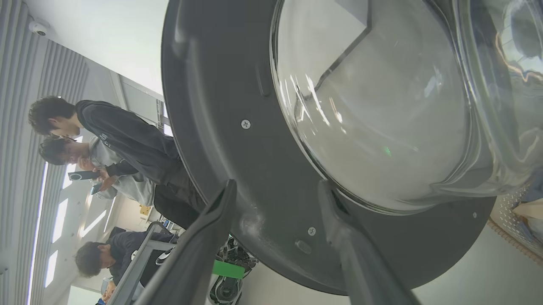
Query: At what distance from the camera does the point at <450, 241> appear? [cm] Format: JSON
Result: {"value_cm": 20.7}
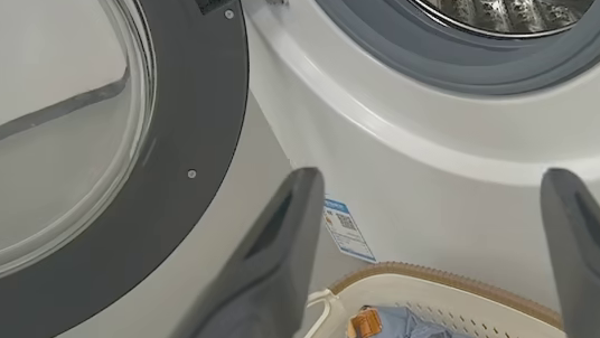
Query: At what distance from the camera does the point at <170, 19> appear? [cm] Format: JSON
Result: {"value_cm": 44.5}
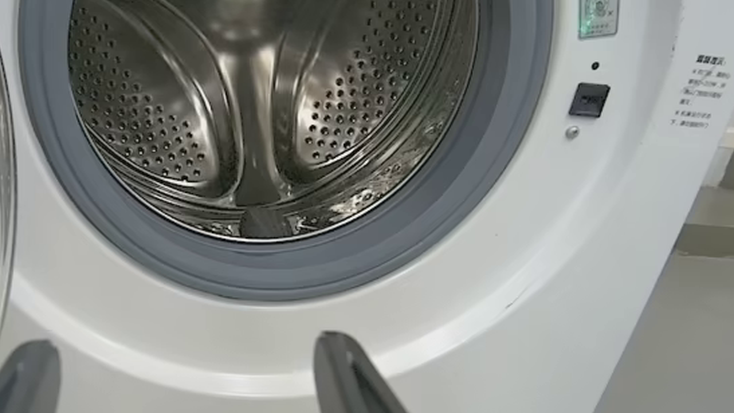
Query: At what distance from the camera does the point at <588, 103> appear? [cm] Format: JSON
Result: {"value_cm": 46.1}
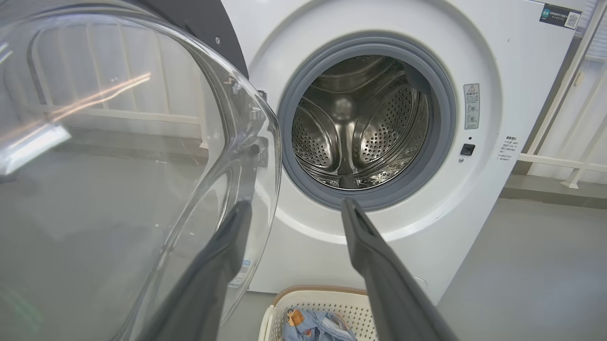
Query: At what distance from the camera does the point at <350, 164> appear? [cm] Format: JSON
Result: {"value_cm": 74.1}
